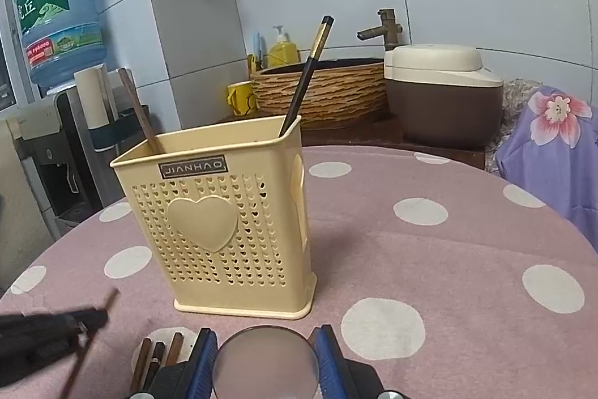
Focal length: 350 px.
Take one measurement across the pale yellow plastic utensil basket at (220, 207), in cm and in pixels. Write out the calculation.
Real size ≈ 16.6 cm
Edge pixels: (203, 127), (223, 313)
Apparent size = √((223 − 203)² + (313 − 127)²) = 187 px
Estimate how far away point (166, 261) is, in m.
0.295
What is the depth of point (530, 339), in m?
0.210
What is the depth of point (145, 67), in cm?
88.8
